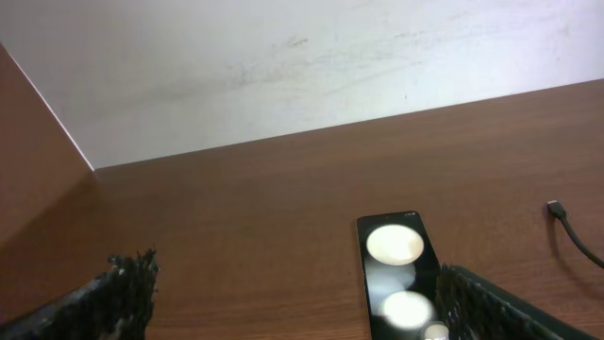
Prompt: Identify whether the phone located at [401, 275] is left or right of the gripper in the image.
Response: right

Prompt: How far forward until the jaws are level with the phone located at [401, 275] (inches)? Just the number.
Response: 5.7

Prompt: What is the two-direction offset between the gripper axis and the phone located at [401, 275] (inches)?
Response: 3.7 right and 5.7 down

